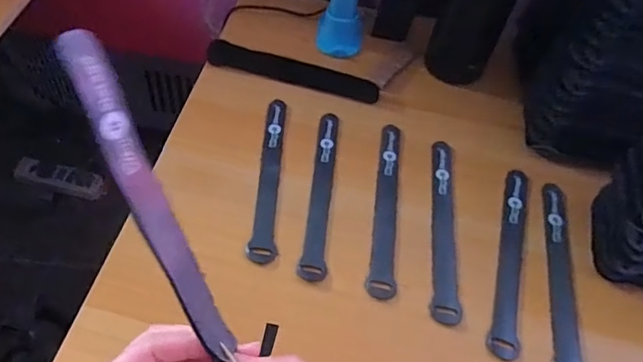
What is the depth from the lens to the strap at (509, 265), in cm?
45.8
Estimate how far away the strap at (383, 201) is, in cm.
48.8
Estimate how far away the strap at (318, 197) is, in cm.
49.4
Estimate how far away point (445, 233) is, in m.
0.475
